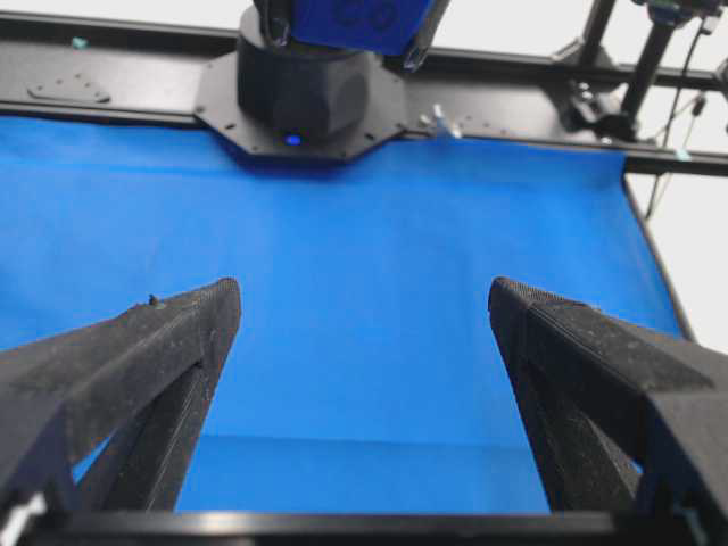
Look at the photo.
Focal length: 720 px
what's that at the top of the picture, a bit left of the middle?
it's a thick, round black base on a flat dark plate, with a blue part above it.
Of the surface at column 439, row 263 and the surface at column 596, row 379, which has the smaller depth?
The surface at column 596, row 379 is nearer.
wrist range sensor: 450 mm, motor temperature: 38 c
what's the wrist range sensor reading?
it reads 450 mm
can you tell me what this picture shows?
a robot gripper's two dark fingers are held open over a table covered in bright blue cloth, with the round black base of another piece of equipment mounted on a dark rail at the far edge.
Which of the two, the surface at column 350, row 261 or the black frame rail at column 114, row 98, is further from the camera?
The black frame rail at column 114, row 98 sits farther back.
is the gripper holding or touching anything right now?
no, its fingers are open and there's nothing between them.
